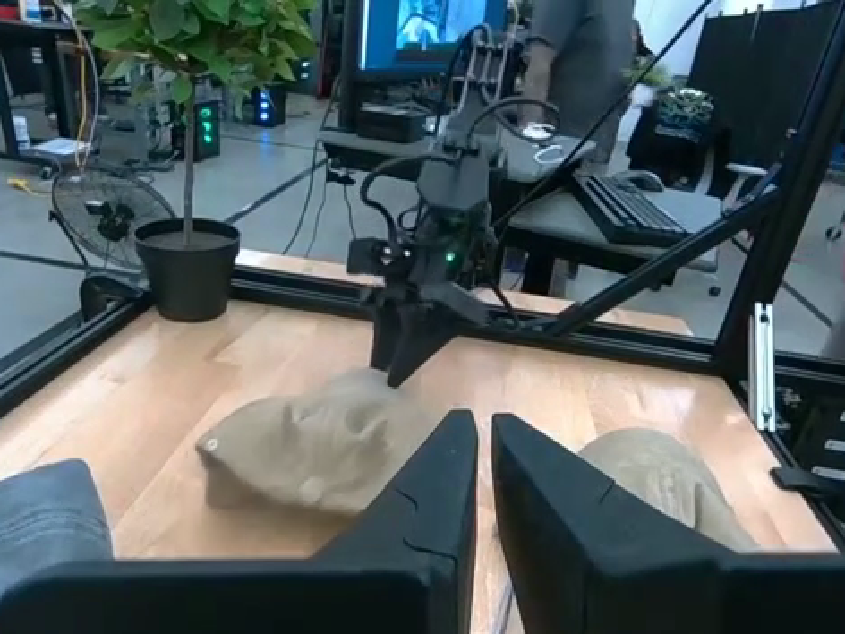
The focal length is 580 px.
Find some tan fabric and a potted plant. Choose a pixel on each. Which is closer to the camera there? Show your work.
Tan fabric: pixel (307, 450), depth ≈ 43.5 cm
Potted plant: pixel (240, 42), depth ≈ 54.9 cm
Comparison: 43.5 < 54.9
Closer: tan fabric
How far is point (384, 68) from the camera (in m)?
1.151
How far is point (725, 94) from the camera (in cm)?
339.9
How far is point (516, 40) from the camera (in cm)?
67.8
